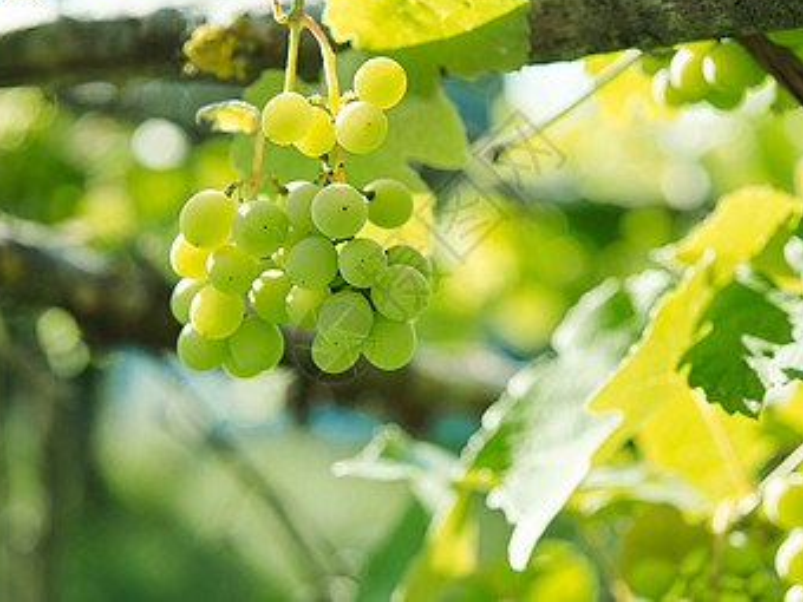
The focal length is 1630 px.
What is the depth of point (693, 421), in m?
0.645
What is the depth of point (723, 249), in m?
0.578
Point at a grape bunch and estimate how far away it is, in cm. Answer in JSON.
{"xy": [303, 251], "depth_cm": 46.1}
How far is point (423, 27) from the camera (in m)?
0.535
